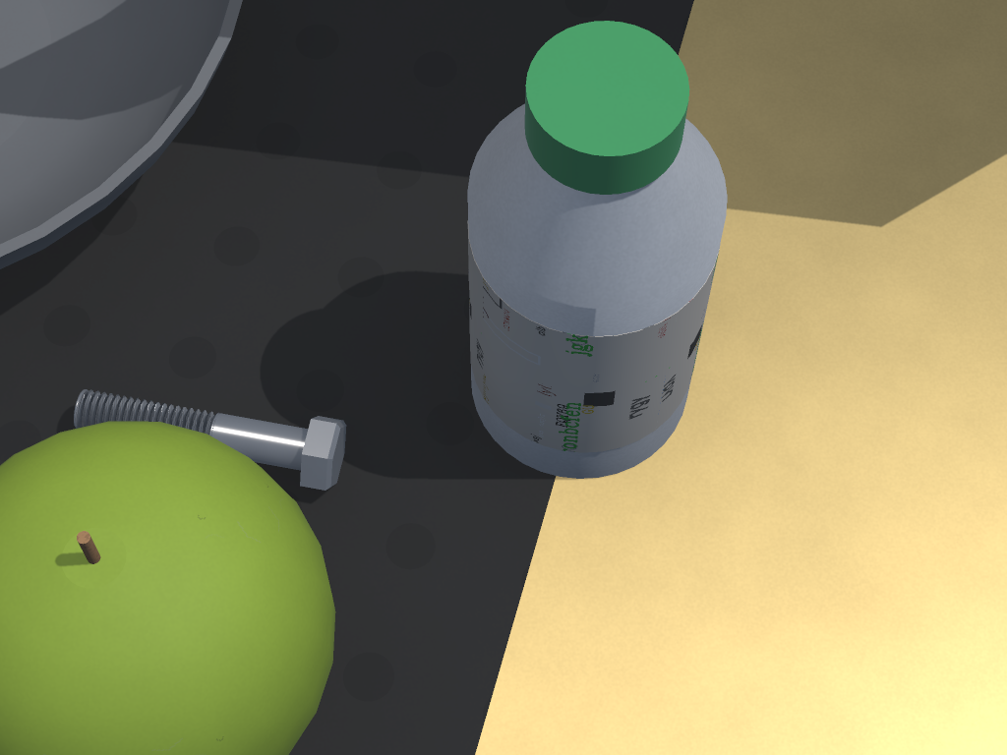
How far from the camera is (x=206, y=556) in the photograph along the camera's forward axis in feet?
1.179

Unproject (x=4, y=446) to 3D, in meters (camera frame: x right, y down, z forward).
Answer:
(-0.117, 0.016, 0.449)

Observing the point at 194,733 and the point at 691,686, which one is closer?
the point at 194,733

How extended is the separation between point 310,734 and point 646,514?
0.092 m

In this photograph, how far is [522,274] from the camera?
373mm

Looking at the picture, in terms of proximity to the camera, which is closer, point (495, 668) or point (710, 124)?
point (495, 668)

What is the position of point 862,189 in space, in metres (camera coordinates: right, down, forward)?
(0.091, -0.047, 0.483)

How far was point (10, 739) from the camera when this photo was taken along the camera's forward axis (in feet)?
1.163

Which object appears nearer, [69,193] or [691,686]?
[691,686]

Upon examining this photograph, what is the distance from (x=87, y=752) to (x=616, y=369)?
5.12 inches

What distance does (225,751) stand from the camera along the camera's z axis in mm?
362

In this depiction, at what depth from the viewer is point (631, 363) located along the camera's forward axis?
1.298 feet

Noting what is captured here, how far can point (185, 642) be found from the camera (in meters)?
0.353

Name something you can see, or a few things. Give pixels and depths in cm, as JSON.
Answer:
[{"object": "bolt", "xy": [237, 432], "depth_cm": 43.8}]

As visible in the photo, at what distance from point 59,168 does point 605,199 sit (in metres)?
0.174

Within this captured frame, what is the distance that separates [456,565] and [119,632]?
105mm

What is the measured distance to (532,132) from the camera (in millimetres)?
353

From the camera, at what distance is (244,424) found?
17.27 inches
